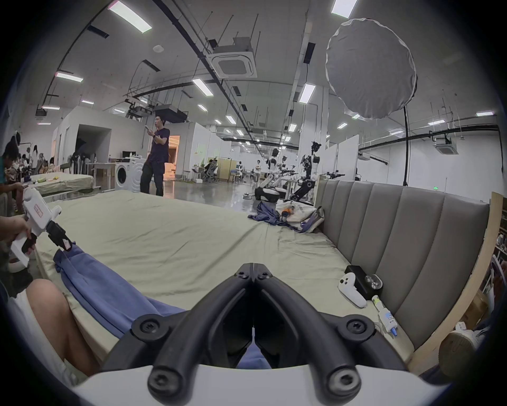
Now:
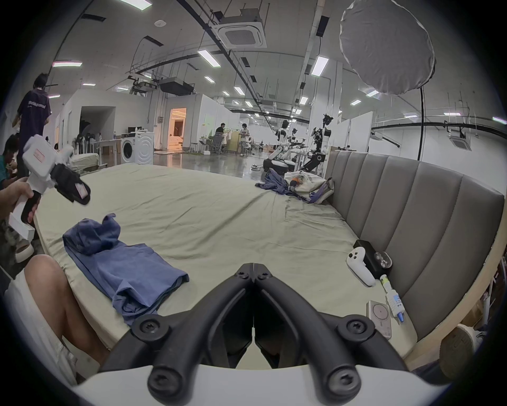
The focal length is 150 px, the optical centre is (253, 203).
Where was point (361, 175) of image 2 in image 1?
[349, 203]
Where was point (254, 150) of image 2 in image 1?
[246, 178]
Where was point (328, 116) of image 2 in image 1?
[316, 143]
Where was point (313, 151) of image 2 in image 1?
[303, 178]
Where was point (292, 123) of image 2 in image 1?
[282, 151]
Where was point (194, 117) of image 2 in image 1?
[187, 145]
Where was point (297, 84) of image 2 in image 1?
[286, 111]
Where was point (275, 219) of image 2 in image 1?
[268, 251]
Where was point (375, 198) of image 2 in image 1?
[363, 225]
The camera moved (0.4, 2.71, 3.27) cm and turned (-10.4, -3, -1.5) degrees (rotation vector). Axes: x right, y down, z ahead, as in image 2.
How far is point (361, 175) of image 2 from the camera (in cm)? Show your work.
Same point in image 1: (349, 203)
Lens distortion: too large to triangulate
Depth ≈ 55.3 cm
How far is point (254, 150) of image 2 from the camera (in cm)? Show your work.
Same point in image 1: (246, 178)
Lens distortion: small
Without the rotation = (246, 178) rotated by (10.4, 3, 1.5) degrees = (255, 149)
Parallax in x = 255 - 254 = 1 px, too small to triangulate
Depth ≈ 692.1 cm
